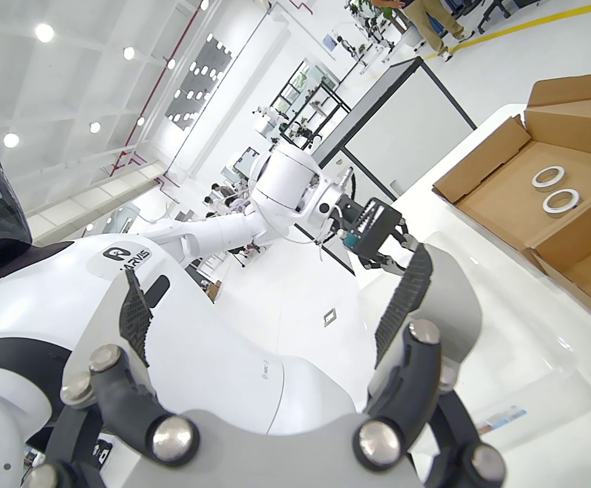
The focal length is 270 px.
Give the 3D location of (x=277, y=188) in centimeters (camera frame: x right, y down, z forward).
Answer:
(-3.3, -8.1, 41.5)

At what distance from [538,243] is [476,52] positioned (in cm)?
380.5

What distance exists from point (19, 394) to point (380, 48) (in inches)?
235.66

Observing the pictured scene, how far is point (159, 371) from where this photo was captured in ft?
1.114

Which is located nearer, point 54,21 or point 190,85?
point 54,21

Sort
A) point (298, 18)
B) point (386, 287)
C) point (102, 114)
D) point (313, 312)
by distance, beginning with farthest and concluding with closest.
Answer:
point (298, 18) > point (102, 114) > point (313, 312) > point (386, 287)

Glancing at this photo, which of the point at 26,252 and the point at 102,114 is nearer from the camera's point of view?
the point at 26,252

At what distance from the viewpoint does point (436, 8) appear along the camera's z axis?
352.4 centimetres

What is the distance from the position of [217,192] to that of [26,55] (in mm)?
2889

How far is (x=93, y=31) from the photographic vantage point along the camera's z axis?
135.55 inches

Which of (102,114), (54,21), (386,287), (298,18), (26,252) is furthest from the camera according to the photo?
(298,18)

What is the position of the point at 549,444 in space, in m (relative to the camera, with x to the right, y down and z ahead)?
(0.267, 0.209, 0.267)

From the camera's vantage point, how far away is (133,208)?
5502 millimetres

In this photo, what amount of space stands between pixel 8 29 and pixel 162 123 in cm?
314.5

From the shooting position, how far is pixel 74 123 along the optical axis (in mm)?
4116

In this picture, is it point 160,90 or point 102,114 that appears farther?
point 160,90

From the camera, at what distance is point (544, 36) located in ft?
6.900

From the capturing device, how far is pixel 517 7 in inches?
111.59

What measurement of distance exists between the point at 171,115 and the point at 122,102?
1.039m

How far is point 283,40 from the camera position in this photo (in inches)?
209.30

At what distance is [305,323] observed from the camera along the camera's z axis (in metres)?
2.397

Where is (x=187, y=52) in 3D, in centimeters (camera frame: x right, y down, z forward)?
(-212.8, -369.1, 518.2)

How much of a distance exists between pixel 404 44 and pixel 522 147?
518.7 centimetres
